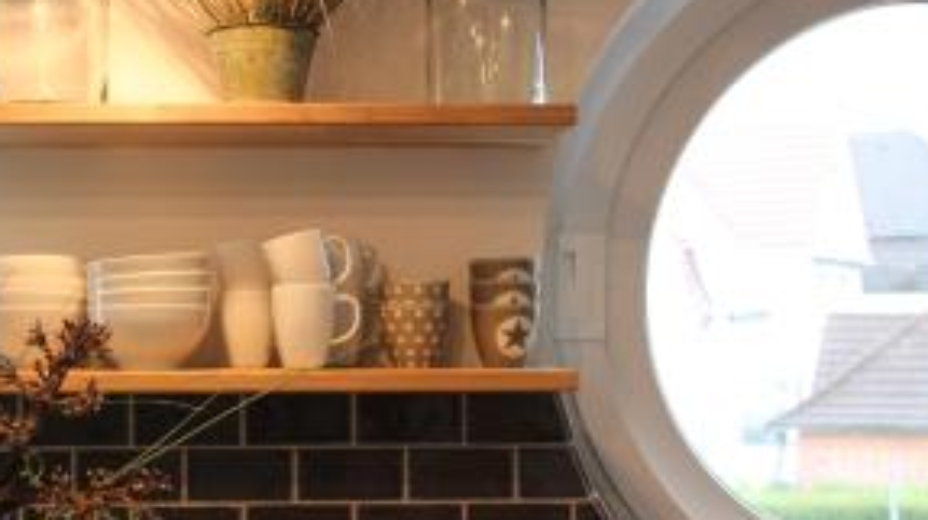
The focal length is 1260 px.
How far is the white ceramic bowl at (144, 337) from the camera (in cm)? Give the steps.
Edges: (91, 314), (213, 314)
Real span: about 13.2 cm
Apparent span = 213 - 91 = 122 px
Depth = focal length * real span / apparent span = 1260 * 13.2 / 122 = 136.3 cm
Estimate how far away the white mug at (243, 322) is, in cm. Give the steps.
Edges: (244, 287), (249, 368)
Real span: about 9.0 cm
Apparent span = sqrt((249 - 244)^2 + (368 - 287)^2) = 81 px
Depth = focal length * real span / apparent span = 1260 * 9.0 / 81 = 140.0 cm
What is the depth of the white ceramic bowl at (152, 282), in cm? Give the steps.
Edges: (88, 283), (214, 281)
Real span: about 13.4 cm
Apparent span = sqrt((214 - 88)^2 + (283 - 281)^2) = 126 px
Depth = focal length * real span / apparent span = 1260 * 13.4 / 126 = 134.0 cm
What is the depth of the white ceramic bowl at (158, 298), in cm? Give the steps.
Edges: (88, 298), (212, 295)
Real span: about 13.3 cm
Apparent span = sqrt((212 - 88)^2 + (298 - 295)^2) = 124 px
Depth = focal length * real span / apparent span = 1260 * 13.3 / 124 = 135.1 cm
